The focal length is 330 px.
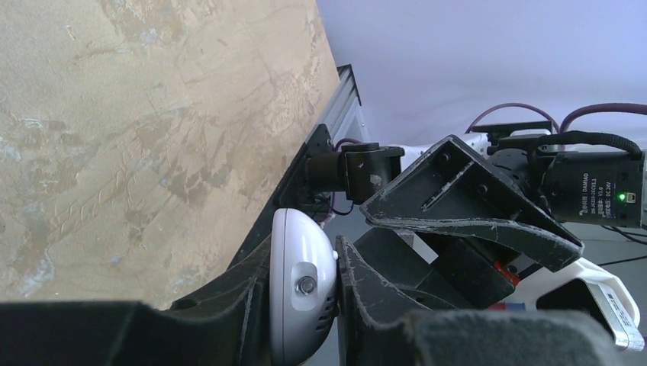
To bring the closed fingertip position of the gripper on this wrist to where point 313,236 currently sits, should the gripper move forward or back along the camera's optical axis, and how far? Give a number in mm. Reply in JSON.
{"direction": "back", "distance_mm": 43}

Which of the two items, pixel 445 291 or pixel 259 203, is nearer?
pixel 445 291

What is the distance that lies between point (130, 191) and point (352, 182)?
10.77 inches

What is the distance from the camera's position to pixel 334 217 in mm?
608

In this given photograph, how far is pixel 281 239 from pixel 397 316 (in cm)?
4.7

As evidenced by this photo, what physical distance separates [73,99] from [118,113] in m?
0.032

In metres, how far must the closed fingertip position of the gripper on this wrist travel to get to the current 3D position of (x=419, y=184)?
0.080

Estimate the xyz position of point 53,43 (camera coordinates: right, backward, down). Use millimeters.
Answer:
(-187, -221, -97)

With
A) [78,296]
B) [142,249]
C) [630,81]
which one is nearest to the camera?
[78,296]

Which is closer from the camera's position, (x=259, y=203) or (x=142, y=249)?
(x=142, y=249)

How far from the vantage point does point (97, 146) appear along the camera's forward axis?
0.800ft

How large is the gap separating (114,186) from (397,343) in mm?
278

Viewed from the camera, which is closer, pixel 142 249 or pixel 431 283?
pixel 431 283

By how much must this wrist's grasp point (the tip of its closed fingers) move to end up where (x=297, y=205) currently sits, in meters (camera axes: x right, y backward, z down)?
(-0.039, -0.347, 0.005)

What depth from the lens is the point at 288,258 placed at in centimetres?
9.8

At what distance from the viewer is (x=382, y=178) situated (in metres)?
0.448

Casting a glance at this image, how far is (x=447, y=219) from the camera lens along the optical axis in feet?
0.598

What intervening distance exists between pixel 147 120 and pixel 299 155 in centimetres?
25.3

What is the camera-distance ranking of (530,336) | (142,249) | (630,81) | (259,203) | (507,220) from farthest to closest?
(630,81), (259,203), (142,249), (507,220), (530,336)

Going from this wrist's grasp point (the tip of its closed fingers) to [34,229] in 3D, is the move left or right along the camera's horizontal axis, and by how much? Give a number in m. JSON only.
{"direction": "left", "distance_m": 0.181}

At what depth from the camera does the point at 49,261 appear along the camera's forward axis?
21.5 cm

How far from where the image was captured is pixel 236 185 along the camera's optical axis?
0.380m

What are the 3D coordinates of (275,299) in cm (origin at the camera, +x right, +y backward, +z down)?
(-1.5, -9.4, 3.3)

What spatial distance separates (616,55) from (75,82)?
77.7 centimetres

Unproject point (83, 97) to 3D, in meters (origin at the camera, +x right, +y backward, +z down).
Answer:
(-0.179, -0.236, -0.064)

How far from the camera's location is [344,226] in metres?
0.660

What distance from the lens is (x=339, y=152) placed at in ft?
1.618
